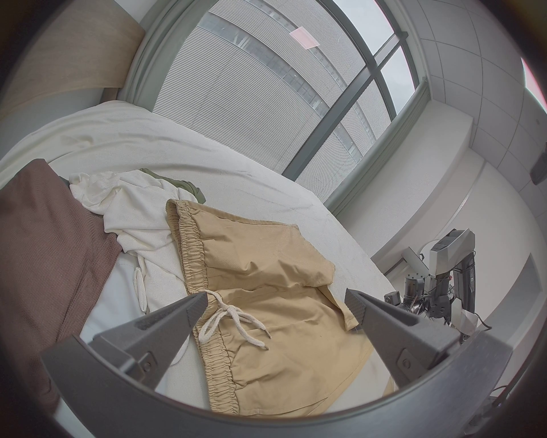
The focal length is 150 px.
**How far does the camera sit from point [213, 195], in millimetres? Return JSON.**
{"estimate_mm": 406}

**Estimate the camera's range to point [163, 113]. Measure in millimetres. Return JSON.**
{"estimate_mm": 736}

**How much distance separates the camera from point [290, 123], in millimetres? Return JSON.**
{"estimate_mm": 1206}

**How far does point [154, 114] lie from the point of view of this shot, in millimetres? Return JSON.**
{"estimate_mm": 608}

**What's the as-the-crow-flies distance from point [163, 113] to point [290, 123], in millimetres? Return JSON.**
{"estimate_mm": 1037}

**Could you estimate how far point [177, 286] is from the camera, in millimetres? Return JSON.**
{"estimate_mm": 148}

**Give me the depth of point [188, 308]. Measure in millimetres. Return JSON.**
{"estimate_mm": 65}

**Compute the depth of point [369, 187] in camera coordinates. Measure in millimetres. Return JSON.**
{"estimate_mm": 1860}

